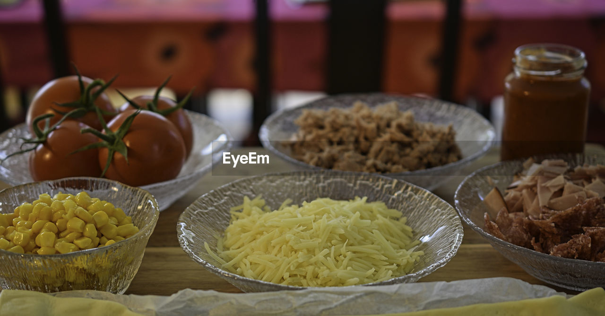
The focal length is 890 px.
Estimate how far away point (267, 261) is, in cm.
57.2
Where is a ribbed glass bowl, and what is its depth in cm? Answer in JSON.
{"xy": [312, 188], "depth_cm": 67.5}
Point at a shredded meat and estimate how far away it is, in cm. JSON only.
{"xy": [371, 140], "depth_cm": 72.6}
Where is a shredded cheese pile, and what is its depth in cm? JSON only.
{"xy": [317, 242], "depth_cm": 57.7}
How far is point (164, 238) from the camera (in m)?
0.654
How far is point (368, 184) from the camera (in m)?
0.668
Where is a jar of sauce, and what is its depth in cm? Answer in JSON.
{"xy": [545, 101], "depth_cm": 69.9}
